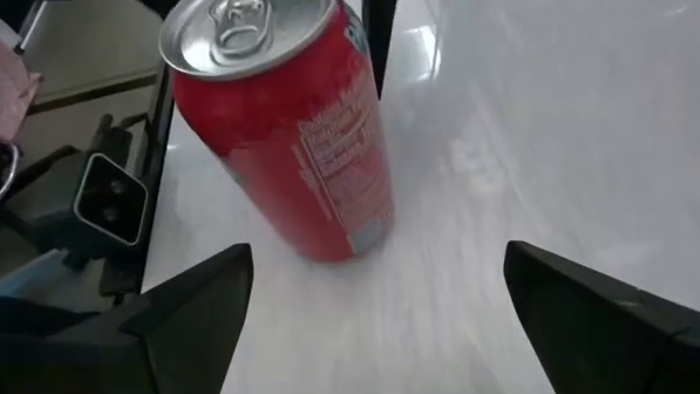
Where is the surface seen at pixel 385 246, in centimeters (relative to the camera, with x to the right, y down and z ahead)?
(1.8, 2.6, 20.3)

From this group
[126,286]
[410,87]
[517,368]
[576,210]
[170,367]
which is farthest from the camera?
[410,87]

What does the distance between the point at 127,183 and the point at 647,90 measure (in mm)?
308

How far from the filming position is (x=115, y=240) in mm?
206

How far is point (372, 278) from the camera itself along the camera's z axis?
0.195 m

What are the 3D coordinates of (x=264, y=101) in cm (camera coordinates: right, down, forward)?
(-2.4, -2.7, 10.6)

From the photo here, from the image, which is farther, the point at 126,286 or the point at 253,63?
the point at 126,286

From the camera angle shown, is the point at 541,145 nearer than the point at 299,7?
No

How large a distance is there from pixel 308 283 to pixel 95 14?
286.1 cm

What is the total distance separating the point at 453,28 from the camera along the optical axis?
28.0cm

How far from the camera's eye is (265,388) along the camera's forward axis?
0.583ft

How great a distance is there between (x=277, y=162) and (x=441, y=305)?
0.109 m

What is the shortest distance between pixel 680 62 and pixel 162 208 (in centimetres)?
32.7

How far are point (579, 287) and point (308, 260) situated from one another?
14.6 centimetres

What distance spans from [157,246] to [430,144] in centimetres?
17.7

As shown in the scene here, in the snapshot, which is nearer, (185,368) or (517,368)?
(185,368)

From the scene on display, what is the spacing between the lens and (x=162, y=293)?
0.072 metres

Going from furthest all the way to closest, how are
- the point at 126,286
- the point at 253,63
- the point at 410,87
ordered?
1. the point at 410,87
2. the point at 126,286
3. the point at 253,63

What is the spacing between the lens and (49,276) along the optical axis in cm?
130.3

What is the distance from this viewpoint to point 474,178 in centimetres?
21.3

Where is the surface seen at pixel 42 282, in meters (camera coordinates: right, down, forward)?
(-1.067, 0.295, 1.297)

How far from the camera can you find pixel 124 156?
24.5 cm

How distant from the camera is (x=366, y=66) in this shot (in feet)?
0.402
